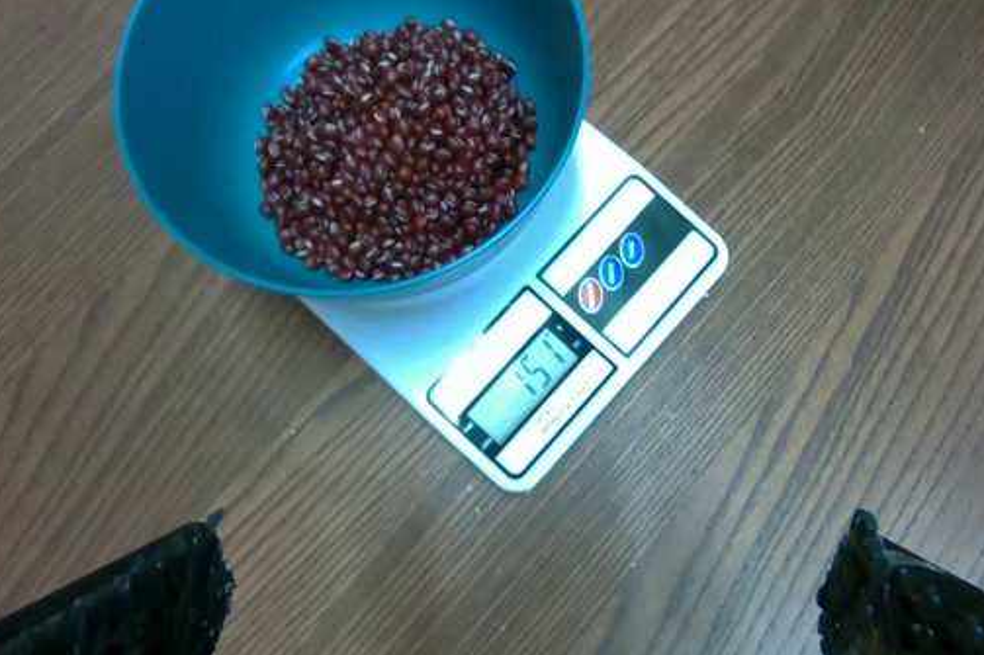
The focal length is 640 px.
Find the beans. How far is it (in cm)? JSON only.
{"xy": [402, 147], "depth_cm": 25.6}
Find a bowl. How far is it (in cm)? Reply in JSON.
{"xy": [186, 81], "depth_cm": 24.7}
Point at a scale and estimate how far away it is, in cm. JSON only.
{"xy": [664, 259], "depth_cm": 29.1}
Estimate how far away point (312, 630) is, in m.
0.28
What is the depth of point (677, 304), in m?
0.29
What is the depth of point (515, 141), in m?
0.26
